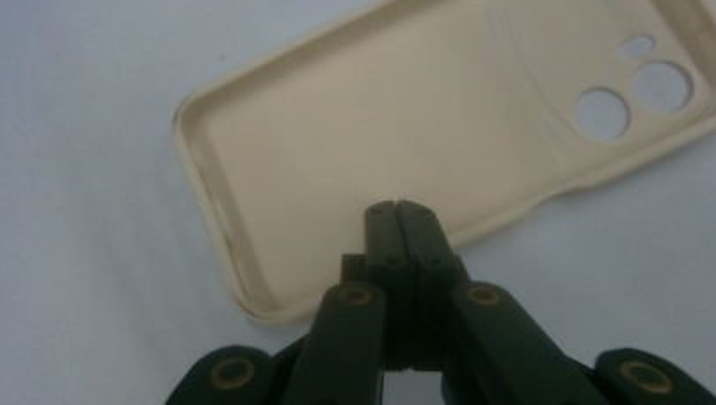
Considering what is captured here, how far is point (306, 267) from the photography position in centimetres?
12.7

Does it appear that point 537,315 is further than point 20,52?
No

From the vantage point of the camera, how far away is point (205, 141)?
0.136 m

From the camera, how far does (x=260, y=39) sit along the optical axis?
13.9 centimetres

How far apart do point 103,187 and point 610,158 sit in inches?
6.76

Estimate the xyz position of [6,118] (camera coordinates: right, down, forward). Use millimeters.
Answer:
(-133, -32, 146)

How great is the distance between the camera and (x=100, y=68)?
0.145m

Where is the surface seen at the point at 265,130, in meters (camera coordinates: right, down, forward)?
(-0.032, -0.025, 0.134)

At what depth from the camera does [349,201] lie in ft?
0.420

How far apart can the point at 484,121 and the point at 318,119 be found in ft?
0.181

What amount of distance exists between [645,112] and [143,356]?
18.2cm

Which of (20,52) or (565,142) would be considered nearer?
(565,142)

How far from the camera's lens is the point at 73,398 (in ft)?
0.424

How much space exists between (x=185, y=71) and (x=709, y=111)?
0.175 m

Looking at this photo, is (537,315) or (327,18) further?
(327,18)

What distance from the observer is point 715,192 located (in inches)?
4.58

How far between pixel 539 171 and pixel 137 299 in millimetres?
140

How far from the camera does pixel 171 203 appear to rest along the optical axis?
0.135 metres

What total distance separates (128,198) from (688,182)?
0.184 m

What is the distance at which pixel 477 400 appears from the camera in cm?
6.2

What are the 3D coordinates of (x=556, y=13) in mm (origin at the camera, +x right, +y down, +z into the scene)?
(67, -64, 129)
